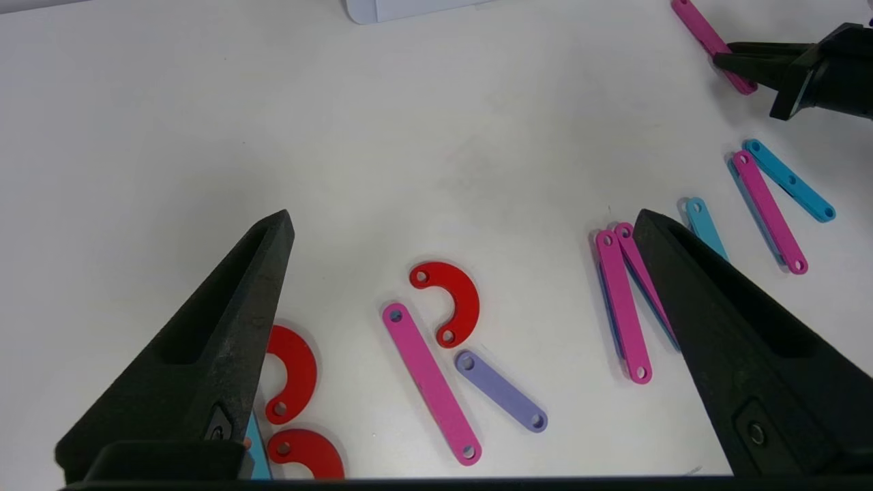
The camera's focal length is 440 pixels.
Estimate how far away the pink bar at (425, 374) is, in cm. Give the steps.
True span ≈ 13.1 cm
Endpoints: (389, 306), (474, 463)
Apparent span = sqrt((474 - 389)^2 + (463 - 306)^2) = 179 px
Distance = focal length * true span / apparent span = 440 * 13.1 / 179 = 32.2 cm
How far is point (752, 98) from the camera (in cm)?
46.1
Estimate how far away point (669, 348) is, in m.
0.380
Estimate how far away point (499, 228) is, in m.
0.372
